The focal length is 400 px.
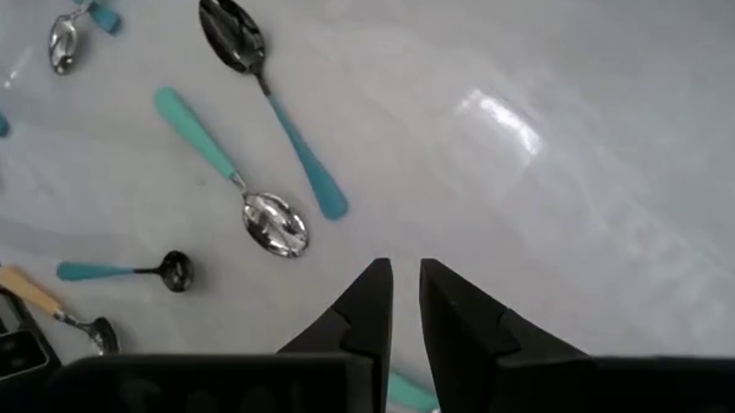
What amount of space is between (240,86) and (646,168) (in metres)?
0.299

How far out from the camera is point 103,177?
0.365m

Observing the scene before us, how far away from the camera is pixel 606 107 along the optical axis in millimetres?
249

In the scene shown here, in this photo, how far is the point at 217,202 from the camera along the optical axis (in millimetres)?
327

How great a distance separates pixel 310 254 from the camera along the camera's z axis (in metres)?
0.300

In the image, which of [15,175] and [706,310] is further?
[15,175]

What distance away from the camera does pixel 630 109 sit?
24.5cm

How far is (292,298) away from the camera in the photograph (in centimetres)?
30.2

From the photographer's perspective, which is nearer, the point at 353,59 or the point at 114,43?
the point at 353,59

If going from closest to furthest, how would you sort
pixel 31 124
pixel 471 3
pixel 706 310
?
pixel 706 310 → pixel 471 3 → pixel 31 124

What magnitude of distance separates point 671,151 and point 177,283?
359 millimetres

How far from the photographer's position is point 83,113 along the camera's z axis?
1.239ft

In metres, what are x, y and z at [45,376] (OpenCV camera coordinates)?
(-0.290, 0.153, 0.352)

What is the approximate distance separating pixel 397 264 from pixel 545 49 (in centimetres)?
17.5

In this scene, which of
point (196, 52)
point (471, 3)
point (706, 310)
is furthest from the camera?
point (196, 52)

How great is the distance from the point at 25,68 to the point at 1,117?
0.057 meters

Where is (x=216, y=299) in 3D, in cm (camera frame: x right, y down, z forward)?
(-12.3, 7.6, 32.1)

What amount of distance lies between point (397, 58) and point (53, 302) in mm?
381

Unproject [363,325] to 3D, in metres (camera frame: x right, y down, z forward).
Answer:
(-0.001, 0.020, 0.067)

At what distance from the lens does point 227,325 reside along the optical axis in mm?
317

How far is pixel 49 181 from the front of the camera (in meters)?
0.385

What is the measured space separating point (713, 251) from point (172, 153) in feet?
1.302
